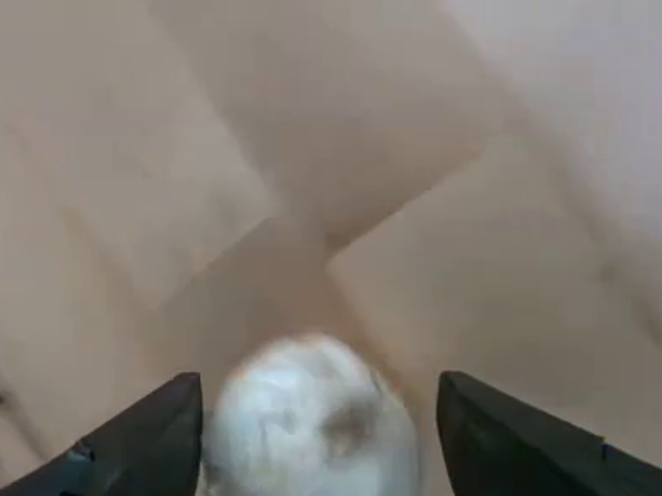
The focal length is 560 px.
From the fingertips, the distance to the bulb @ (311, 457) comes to 20mm.
